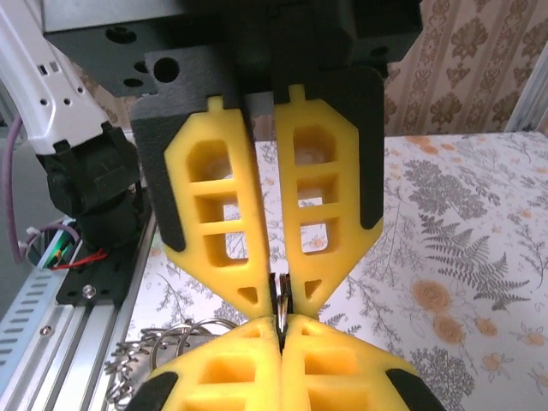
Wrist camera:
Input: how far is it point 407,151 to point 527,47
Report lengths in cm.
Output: Approximately 32.6 centimeters.
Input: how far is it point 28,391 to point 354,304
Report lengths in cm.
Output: Approximately 31.1 centimeters.
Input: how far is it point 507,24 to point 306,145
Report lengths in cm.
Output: Approximately 73.3 centimeters.
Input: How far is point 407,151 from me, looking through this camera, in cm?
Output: Its depth is about 59.8 centimeters.
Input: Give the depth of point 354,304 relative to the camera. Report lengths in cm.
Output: 35.6 centimeters, roughly.
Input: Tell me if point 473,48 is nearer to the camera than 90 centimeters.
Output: yep
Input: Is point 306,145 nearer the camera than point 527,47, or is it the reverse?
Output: Point 306,145.
